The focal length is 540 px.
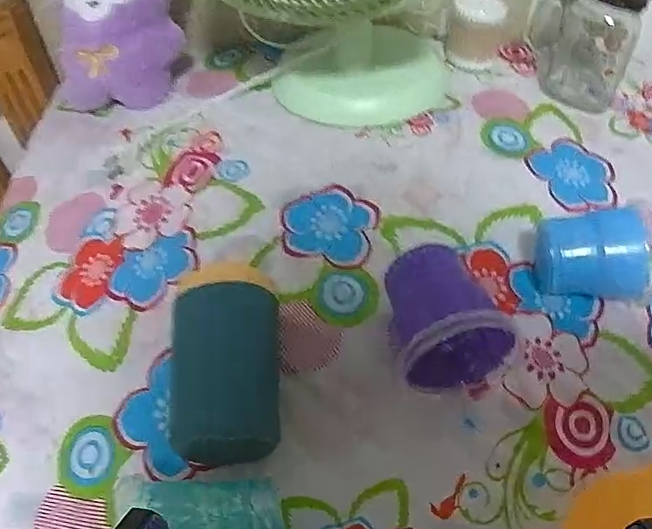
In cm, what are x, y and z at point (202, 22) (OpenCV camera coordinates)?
(-14.6, -28.1, 56.3)

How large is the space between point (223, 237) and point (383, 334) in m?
0.15

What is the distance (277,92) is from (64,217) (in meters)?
0.23

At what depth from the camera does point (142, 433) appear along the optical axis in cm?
31.9

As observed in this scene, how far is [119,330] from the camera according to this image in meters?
0.37

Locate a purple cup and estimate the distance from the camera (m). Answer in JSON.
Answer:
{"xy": [447, 324], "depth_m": 0.273}

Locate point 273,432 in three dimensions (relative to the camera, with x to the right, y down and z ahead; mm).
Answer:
(-30, 91, 282)

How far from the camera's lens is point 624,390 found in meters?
0.31

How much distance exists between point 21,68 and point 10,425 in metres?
0.41

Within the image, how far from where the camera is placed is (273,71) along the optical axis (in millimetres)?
504

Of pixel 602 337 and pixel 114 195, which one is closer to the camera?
pixel 602 337

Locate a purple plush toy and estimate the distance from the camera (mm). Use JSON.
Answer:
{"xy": [114, 5], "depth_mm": 443}

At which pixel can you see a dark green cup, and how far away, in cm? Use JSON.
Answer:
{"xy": [224, 376], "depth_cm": 28.5}

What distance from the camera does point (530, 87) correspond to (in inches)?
20.33

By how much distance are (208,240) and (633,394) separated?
330 millimetres

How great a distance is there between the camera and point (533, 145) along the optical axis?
0.46 m

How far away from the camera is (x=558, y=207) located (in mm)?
413

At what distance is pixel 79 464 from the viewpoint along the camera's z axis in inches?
12.13

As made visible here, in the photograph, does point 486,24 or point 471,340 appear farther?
point 486,24

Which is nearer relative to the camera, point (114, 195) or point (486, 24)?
point (114, 195)

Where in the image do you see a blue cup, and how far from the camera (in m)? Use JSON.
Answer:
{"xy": [599, 256], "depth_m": 0.318}
